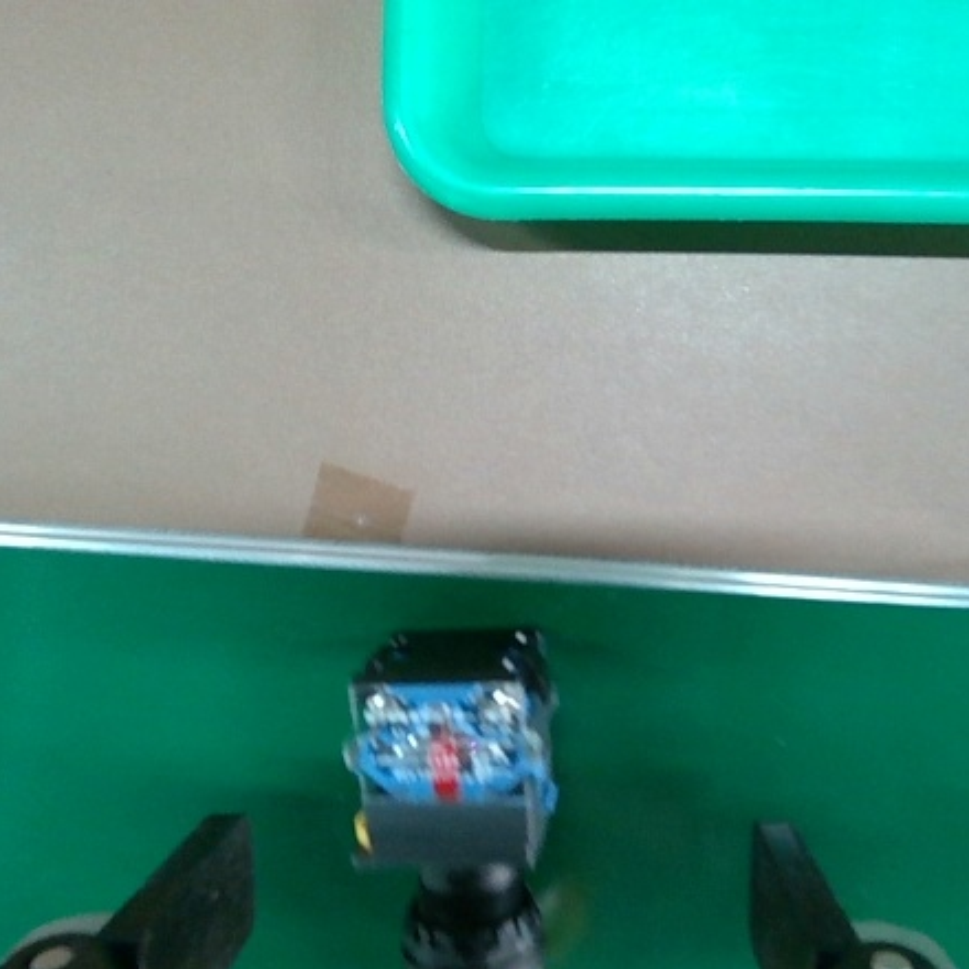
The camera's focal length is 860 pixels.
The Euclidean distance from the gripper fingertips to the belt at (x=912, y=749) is 3.3 in.
